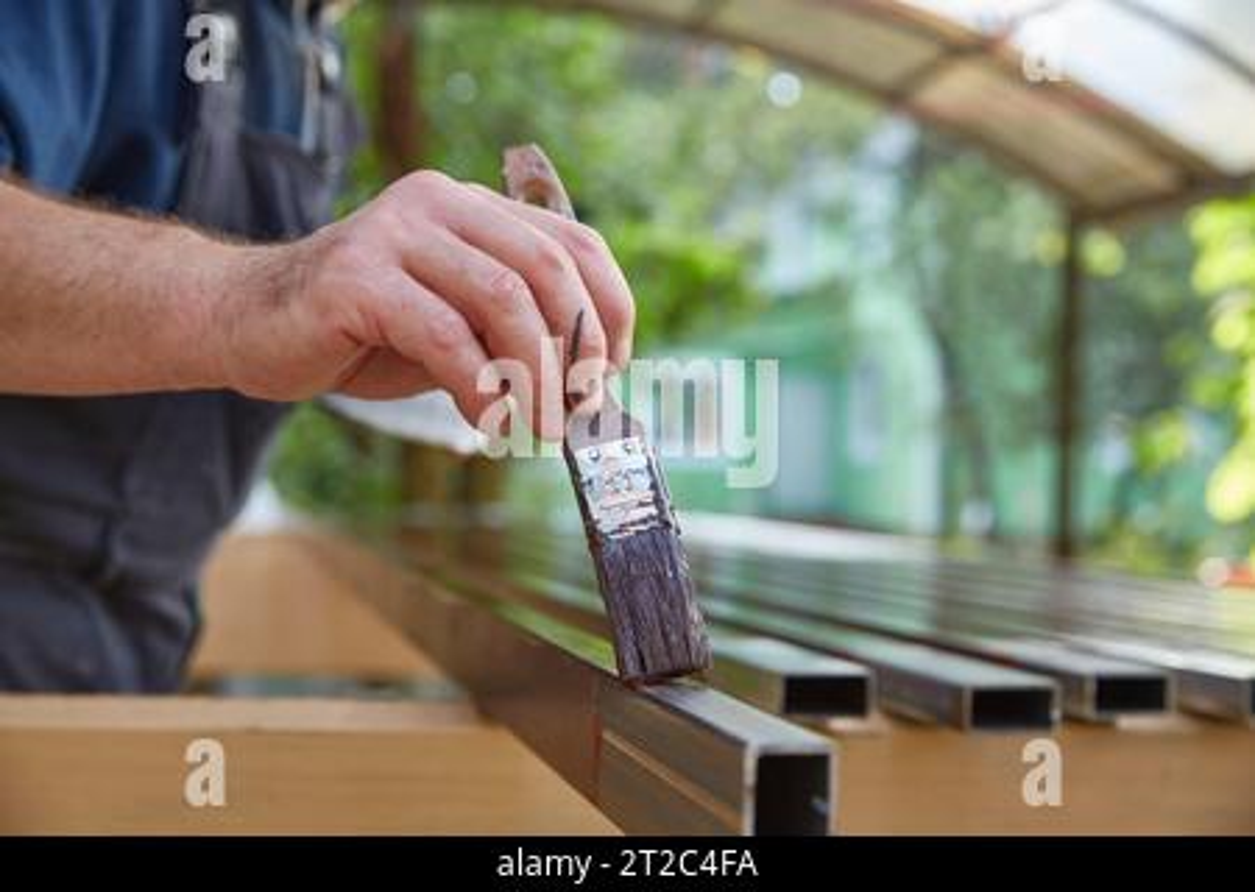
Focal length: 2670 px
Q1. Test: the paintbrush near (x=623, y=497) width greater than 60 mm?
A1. No.

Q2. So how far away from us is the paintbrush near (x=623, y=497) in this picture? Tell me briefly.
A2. I'd estimate 969 mm.

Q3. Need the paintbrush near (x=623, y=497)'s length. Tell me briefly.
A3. I'd put the paintbrush near (x=623, y=497) at 200 mm.

